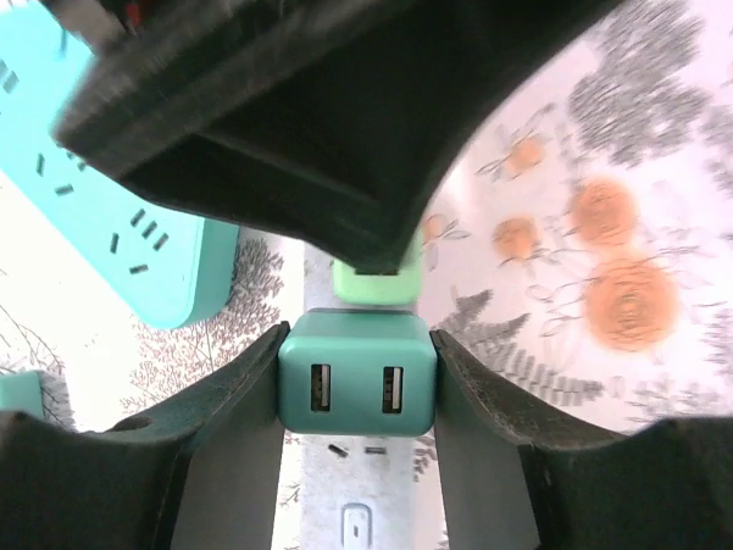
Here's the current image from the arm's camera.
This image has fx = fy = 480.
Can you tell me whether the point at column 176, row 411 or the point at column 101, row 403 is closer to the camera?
The point at column 176, row 411
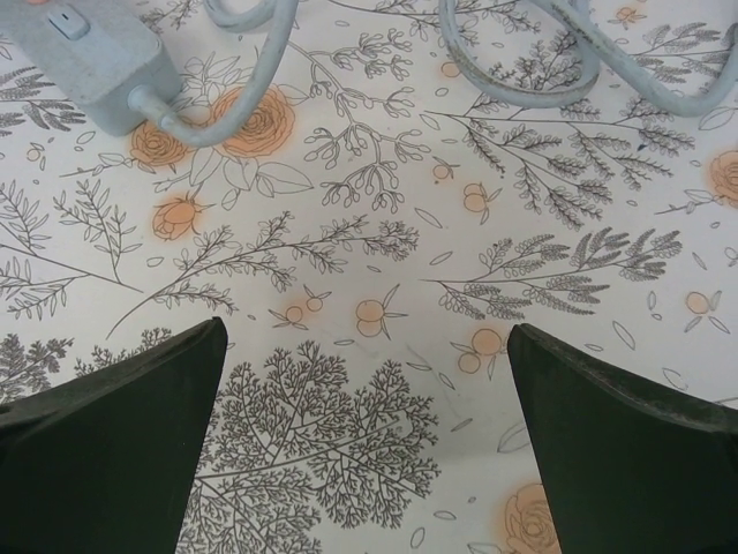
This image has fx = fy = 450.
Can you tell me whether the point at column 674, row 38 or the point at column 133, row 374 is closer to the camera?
The point at column 133, row 374
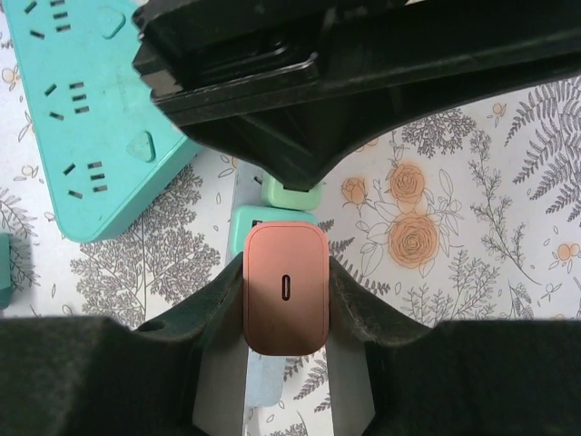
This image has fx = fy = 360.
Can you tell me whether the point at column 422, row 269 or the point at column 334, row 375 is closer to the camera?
The point at column 334, row 375
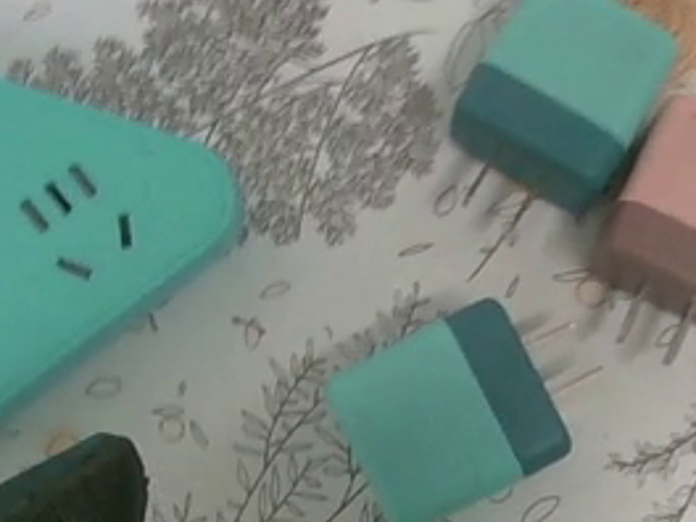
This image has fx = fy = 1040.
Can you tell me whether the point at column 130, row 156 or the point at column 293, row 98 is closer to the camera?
The point at column 130, row 156
